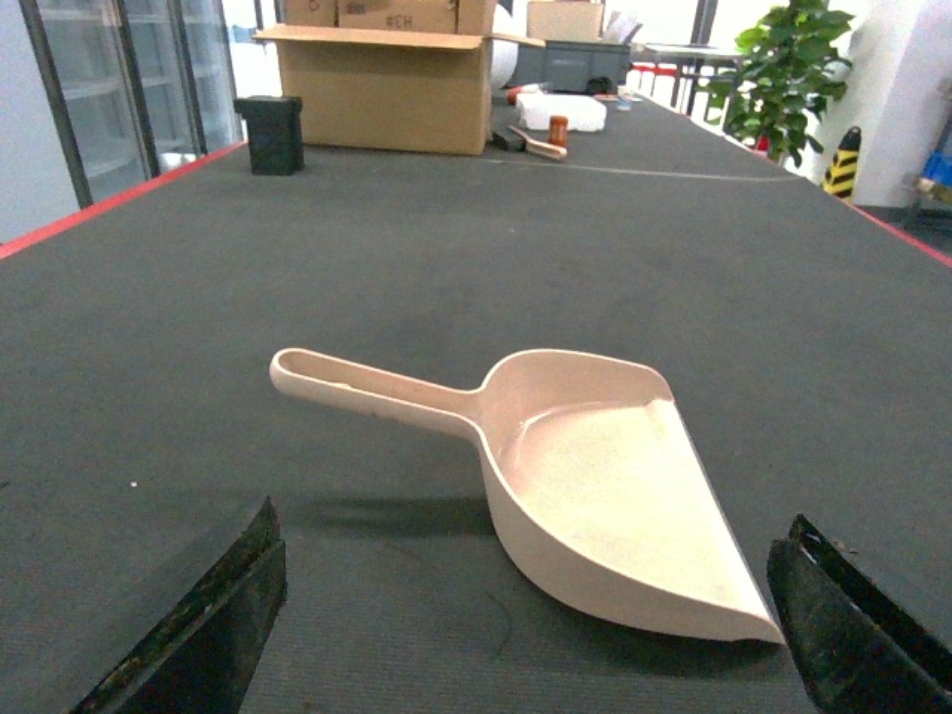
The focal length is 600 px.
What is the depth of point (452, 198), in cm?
108.1
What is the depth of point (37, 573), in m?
0.318
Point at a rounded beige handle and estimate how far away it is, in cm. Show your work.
Location: (308, 375)
Edge pixels: (271, 366), (468, 414)
Apparent span = √((468 − 271)² + (414 − 366)²) = 203 px
Real span ≈ 12.2 cm
Distance = focal length × real span / apparent span = 600 × 12.2 / 203 = 36.1 cm
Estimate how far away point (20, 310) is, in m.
0.605
